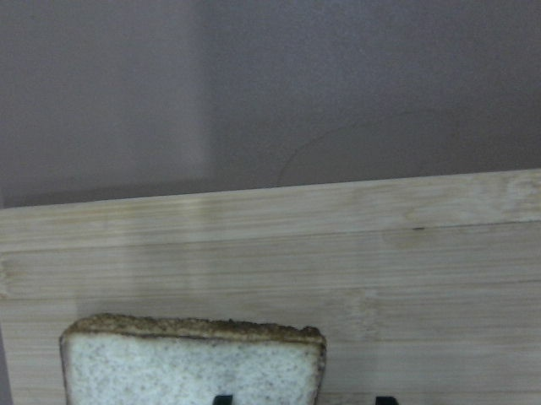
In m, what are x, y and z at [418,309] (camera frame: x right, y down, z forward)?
(0.058, 0.043, 0.154)

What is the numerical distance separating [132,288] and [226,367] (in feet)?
0.179

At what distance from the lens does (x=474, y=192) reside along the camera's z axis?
5.79 inches

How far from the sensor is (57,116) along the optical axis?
18.8cm

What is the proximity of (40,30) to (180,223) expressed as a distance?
0.117 meters

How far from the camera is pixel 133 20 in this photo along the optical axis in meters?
0.178

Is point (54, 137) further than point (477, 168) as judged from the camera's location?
Yes

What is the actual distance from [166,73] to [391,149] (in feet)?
0.349

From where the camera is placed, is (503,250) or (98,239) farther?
(98,239)

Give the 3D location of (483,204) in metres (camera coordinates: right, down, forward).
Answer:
(0.080, 0.001, 0.147)

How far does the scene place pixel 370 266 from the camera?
0.155m

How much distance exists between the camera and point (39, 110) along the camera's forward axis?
189mm

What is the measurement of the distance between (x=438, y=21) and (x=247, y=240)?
119 millimetres

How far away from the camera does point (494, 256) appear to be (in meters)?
0.148

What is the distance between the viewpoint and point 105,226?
0.170 m

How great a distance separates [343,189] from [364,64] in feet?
0.182

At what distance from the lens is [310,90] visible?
0.170m

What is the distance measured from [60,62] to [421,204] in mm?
175

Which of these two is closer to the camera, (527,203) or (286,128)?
(527,203)

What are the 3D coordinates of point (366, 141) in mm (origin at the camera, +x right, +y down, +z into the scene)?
(41, -26, 168)

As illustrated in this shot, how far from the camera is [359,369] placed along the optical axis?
16.0 centimetres
